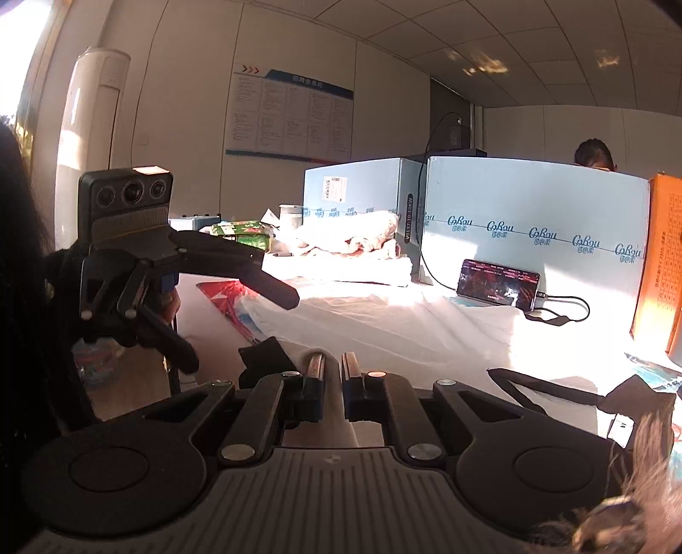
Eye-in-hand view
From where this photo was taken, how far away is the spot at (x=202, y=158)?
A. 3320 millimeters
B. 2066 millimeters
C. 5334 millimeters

B. 2066 millimeters

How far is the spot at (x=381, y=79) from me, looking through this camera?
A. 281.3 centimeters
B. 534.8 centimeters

A. 281.3 centimeters

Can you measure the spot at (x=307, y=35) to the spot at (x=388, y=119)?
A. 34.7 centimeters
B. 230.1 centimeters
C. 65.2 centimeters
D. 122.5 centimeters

D. 122.5 centimeters

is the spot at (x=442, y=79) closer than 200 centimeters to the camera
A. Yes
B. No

B. No

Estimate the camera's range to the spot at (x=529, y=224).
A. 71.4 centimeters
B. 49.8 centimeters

B. 49.8 centimeters

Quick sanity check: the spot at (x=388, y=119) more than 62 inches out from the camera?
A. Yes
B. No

A. Yes

